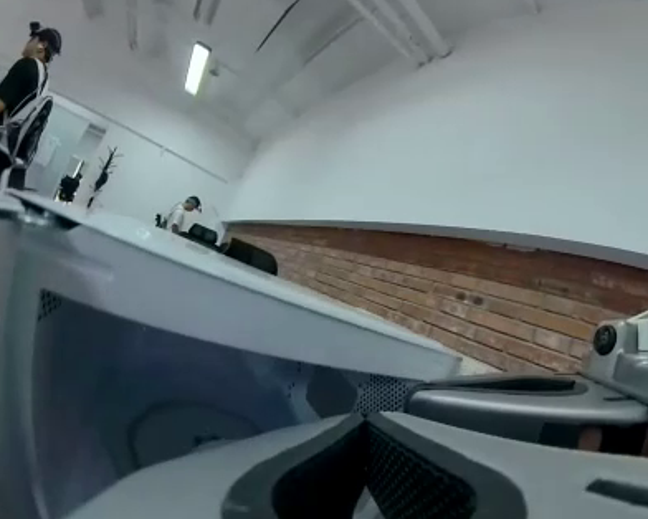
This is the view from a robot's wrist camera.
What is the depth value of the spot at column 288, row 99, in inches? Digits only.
124.9
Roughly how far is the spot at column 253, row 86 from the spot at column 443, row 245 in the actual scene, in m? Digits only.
3.466
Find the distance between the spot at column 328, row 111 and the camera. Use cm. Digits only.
255.9
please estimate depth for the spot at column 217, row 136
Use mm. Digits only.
4250
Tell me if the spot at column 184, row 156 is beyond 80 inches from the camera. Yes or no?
Yes.
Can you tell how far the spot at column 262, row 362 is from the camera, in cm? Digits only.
40.4
